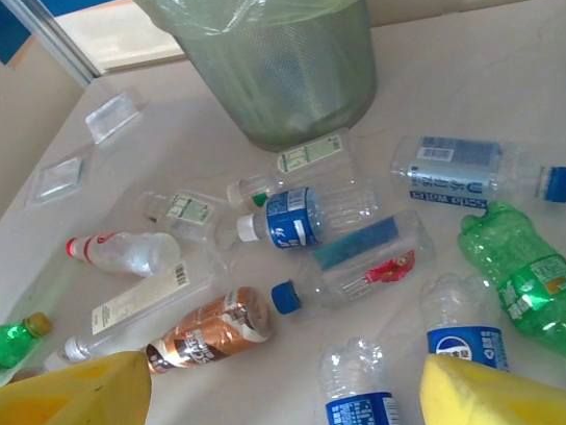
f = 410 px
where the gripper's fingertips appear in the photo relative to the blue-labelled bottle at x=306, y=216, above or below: below
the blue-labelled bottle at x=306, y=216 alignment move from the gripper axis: right by 2.3 cm and down by 10.8 cm
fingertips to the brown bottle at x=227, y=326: 30.5 cm
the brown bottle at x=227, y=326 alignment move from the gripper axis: left by 5.4 cm and down by 18.6 cm
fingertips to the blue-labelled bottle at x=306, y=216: 33.4 cm
